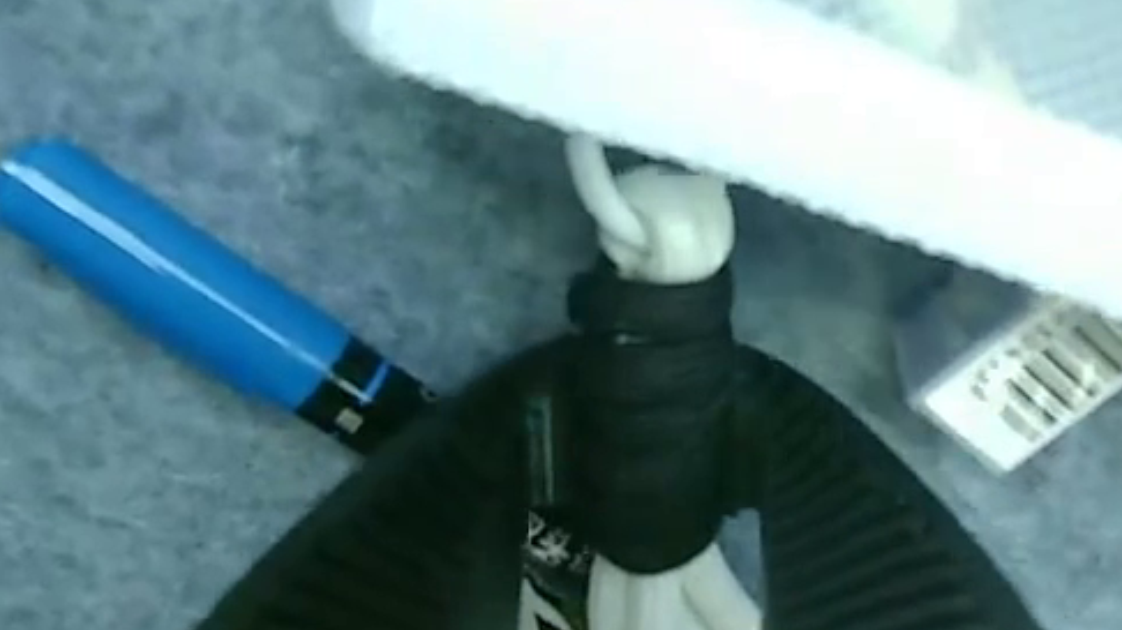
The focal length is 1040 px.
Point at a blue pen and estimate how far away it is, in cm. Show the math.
Position in the image: (174, 280)
Edge pixels: (168, 346), (231, 253)
Apparent size = √((231 - 168)² + (346 - 253)²) = 112 px
Physical size ≈ 1.2 cm
Distance = focal length · physical size / apparent size = 1040 · 1.2 / 112 = 11.1 cm
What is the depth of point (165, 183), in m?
0.119
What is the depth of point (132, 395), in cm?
13.1
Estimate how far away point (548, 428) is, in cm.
10.9
